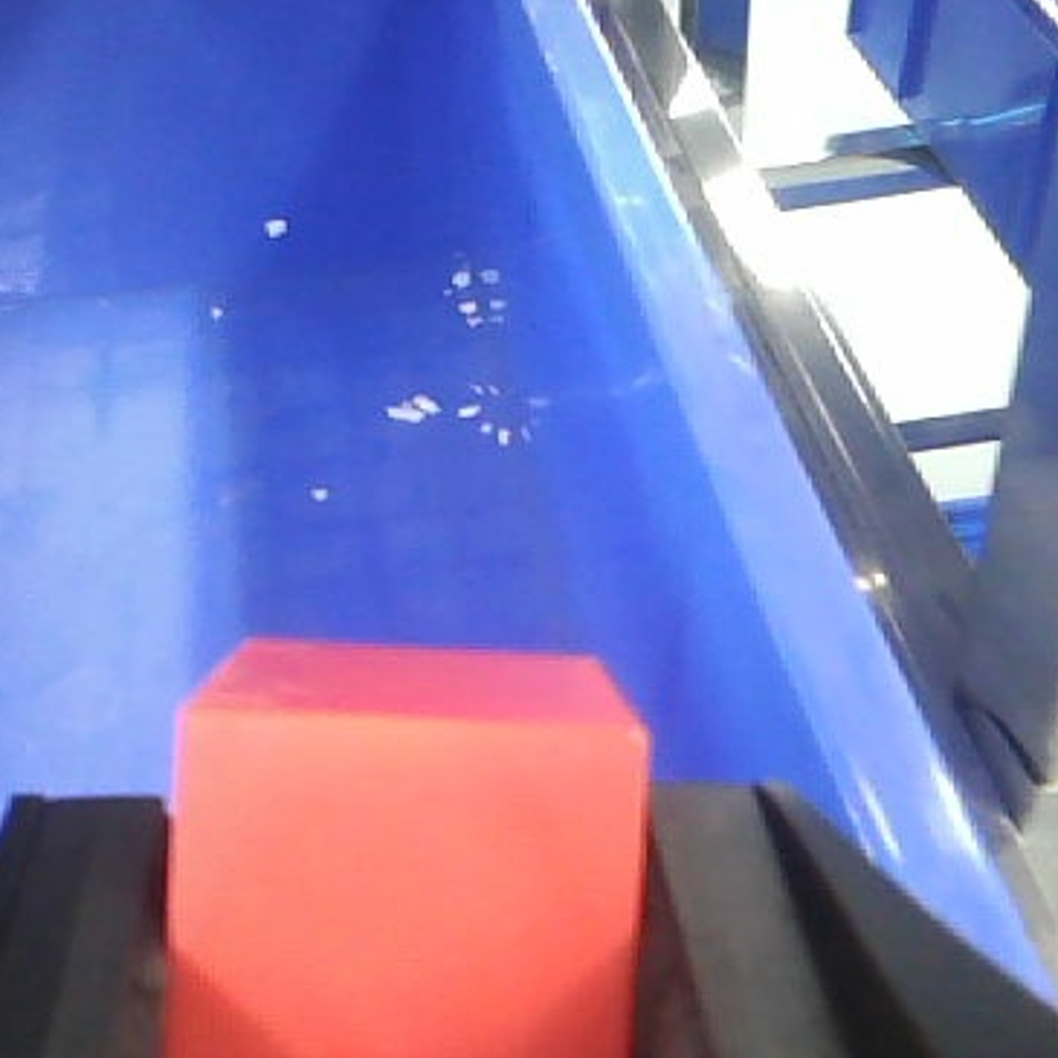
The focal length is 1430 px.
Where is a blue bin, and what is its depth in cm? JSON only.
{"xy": [27, 294], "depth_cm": 59.8}
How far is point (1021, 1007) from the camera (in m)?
0.080
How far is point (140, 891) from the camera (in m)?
0.098
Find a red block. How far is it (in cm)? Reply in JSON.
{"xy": [413, 824], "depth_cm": 10.1}
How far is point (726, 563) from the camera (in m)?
0.264
